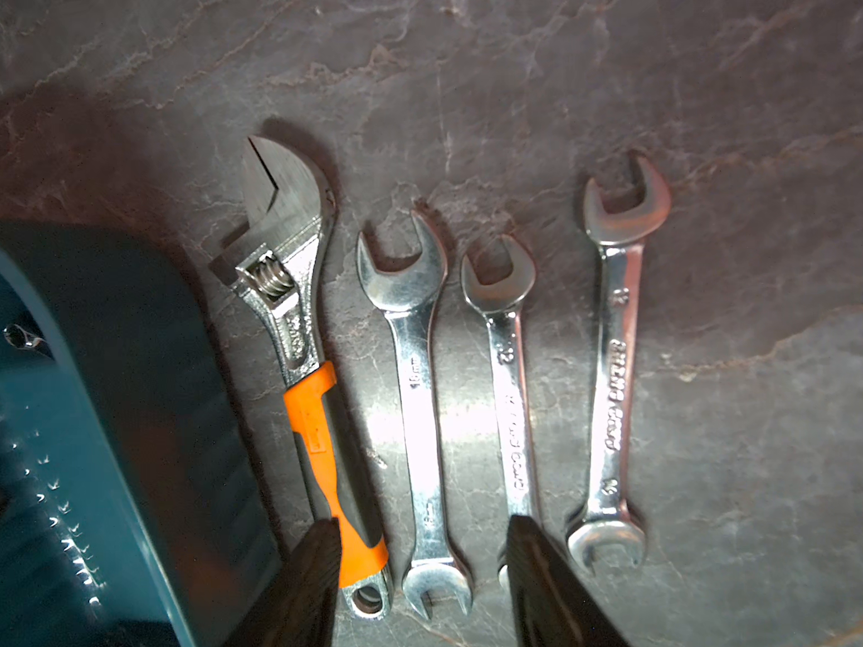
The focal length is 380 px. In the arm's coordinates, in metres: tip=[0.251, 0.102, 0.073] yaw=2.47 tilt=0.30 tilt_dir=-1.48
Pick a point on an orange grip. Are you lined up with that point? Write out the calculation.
Orange grip: at (337, 467)
Where the gripper would land: (454, 418)
Error right in the picture ≈ -0.047 m
Error up in the picture ≈ -0.020 m
Picture right, in the arm's axes = (cos(yaw), sin(yaw)) = (cos(2.47), sin(2.47)) = (-0.783, 0.622)
Picture up, in the arm's axes = (-sin(yaw), cos(yaw)) = (-0.622, -0.783)
Move = error right * picture right + error up * picture up = -0.047 * (-0.783, 0.622) + (-0.020) * (-0.622, -0.783) = (0.049, -0.014) m
Goal = tip + move = (0.251, 0.102) + (0.049, -0.014) = (0.300, 0.088) m
Length of the move = sqrt(0.049^2 + (-0.014)^2) = 0.051 m
Lined up (within 0.02 m)? 0.051 >= 0.02, so no
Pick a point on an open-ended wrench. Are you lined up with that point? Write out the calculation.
Open-ended wrench: at (601, 525)
Where the gripper would land: (454, 418)
Error right in the picture ≈ 0.062 m
Error up in the picture ≈ -0.038 m
Picture right, in the arm's axes = (cos(yaw), sin(yaw)) = (cos(2.47), sin(2.47)) = (-0.783, 0.622)
Picture up, in the arm's axes = (-sin(yaw), cos(yaw)) = (-0.622, -0.783)
Move = error right * picture right + error up * picture up = 0.062 * (-0.783, 0.622) + (-0.038) * (-0.622, -0.783) = (-0.025, 0.068) m
Goal = tip + move = (0.251, 0.102) + (-0.025, 0.068) = (0.226, 0.170) m
Length of the move = sqrt((-0.025)^2 + 0.068^2) = 0.072 m
Lined up (within 0.02 m)? 0.072 >= 0.02, so no
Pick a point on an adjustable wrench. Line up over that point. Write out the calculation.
Adjustable wrench: at (271, 268)
Where the gripper would land: (454, 418)
Error right in the picture ≈ -0.070 m
Error up in the picture ≈ 0.058 m
Picture right, in the arm's axes = (cos(yaw), sin(yaw)) = (cos(2.47), sin(2.47)) = (-0.783, 0.622)
Picture up, in the arm's axes = (-sin(yaw), cos(yaw)) = (-0.622, -0.783)
Move = error right * picture right + error up * picture up = -0.070 * (-0.783, 0.622) + 0.058 * (-0.622, -0.783) = (0.019, -0.089) m
Goal = tip + move = (0.251, 0.102) + (0.019, -0.089) = (0.270, 0.013) m
Length of the move = sqrt(0.019^2 + (-0.089)^2) = 0.091 m
Lined up before moving (within 0.02 m)? 0.091 >= 0.02, so no
